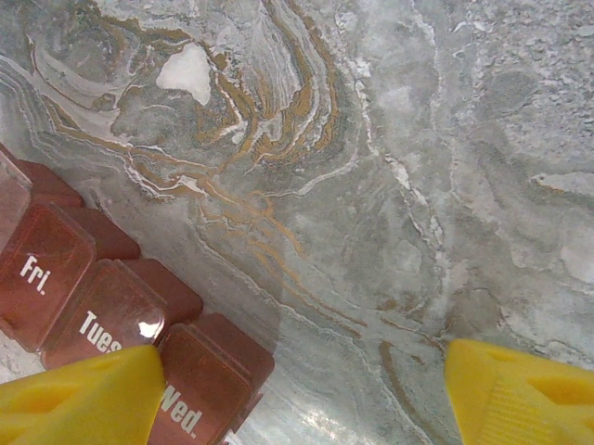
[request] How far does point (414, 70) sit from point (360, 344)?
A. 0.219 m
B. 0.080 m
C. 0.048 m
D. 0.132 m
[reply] B
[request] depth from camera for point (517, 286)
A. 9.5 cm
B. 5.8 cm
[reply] A
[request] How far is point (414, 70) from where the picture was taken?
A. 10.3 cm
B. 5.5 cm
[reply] A
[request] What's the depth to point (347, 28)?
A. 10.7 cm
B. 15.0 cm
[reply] A
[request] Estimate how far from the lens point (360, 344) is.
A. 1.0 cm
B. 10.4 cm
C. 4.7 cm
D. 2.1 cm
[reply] B
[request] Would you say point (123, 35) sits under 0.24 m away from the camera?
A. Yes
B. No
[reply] A
